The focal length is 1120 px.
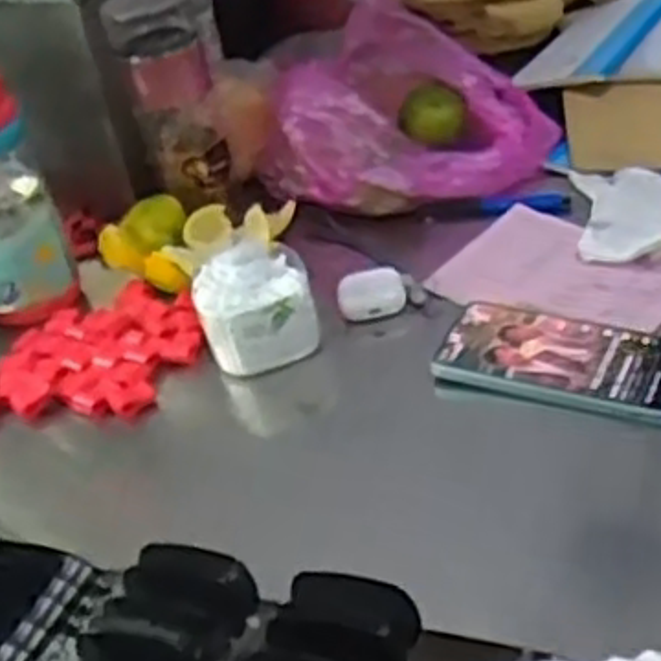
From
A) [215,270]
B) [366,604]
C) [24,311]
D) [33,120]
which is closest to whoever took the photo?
[366,604]

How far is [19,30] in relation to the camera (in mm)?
904

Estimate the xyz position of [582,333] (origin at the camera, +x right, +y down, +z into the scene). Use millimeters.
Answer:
(166, 2, 722)

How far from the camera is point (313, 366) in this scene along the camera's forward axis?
2.548 feet

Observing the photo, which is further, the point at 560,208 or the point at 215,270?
the point at 560,208

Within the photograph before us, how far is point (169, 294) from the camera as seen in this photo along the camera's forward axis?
2.842 ft

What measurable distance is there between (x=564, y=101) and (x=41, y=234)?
1.548ft

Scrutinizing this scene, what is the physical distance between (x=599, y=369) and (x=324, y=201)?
30.7 cm

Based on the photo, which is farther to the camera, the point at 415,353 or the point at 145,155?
the point at 145,155

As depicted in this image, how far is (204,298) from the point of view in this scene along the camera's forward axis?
764mm

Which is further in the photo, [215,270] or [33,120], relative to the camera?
[33,120]

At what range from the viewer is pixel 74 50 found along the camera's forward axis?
35.29 inches

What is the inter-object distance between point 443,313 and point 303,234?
0.181 meters

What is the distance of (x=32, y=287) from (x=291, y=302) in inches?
8.67

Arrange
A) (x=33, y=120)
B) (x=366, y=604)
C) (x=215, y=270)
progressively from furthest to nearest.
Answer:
(x=33, y=120)
(x=215, y=270)
(x=366, y=604)

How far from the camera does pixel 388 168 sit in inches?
34.00

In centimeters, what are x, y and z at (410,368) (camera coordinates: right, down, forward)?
(6.0, 2.8, 82.9)

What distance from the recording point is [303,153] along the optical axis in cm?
88.3

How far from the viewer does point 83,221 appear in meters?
0.972

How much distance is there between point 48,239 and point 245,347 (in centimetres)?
20.0

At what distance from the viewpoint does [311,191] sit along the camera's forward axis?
0.907 metres

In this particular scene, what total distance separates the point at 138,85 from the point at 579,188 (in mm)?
354

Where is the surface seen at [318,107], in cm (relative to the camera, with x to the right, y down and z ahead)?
(-0.9, -17.4, 87.1)
